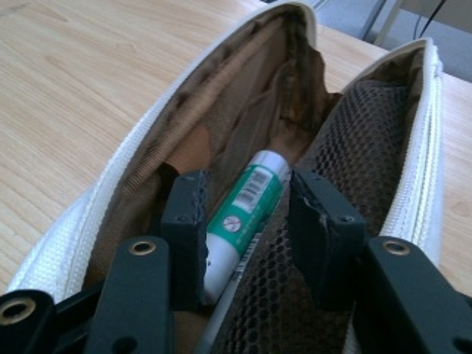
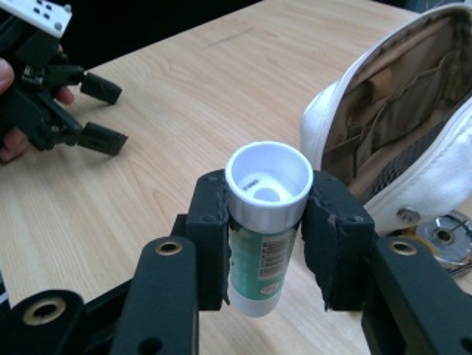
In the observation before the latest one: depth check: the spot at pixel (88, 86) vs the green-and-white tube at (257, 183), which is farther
I'd go with the spot at pixel (88, 86).
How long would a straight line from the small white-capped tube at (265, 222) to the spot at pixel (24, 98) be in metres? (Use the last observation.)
Looks like 0.256 metres.
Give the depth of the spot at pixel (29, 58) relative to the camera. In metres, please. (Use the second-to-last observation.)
Depth: 0.264 metres.
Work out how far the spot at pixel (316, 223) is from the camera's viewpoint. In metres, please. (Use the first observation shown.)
About 0.080 metres from the camera.
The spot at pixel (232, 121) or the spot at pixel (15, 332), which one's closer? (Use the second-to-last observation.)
I'd say the spot at pixel (15, 332).
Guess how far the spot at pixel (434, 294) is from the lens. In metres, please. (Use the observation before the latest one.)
Estimated at 0.058 metres.
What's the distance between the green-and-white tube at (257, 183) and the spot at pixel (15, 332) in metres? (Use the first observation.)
Somewhere around 0.138 metres.
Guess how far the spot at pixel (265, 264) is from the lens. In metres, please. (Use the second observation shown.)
I'd say 0.107 metres.
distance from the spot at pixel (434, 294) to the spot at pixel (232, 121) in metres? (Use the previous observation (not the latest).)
Approximately 0.110 metres.
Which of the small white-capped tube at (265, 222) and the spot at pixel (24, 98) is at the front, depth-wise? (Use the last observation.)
The small white-capped tube at (265, 222) is closer.
